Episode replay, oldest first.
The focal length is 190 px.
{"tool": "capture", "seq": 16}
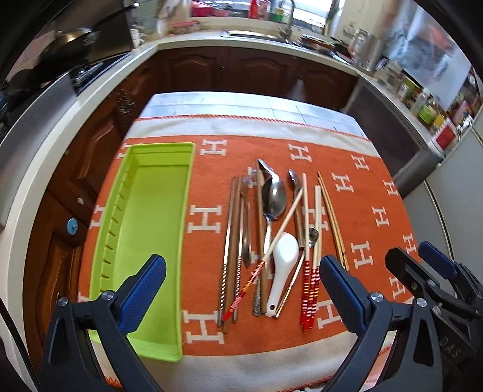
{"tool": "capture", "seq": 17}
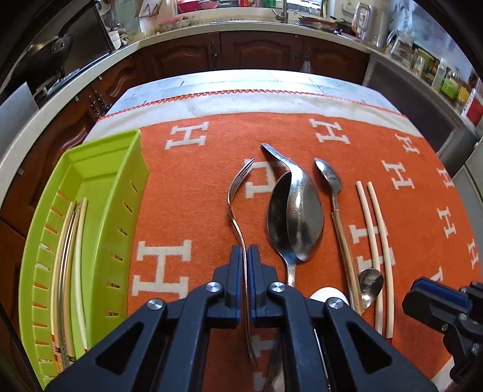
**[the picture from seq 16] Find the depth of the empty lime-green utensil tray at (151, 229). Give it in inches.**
Depth: 9.6 inches.

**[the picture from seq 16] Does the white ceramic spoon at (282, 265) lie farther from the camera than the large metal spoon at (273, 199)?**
nope

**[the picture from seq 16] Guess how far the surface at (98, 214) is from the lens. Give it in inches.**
Roughly 9.5 inches from the viewpoint.

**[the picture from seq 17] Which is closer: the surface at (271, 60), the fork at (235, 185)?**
The fork at (235, 185) is closer.

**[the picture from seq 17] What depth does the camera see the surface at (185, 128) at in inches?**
It's 8.1 inches away.

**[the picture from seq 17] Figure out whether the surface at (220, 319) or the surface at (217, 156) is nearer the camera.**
The surface at (220, 319), I think.

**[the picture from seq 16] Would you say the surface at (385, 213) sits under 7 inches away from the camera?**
nope

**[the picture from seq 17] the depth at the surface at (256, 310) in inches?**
I'd estimate 2.7 inches.

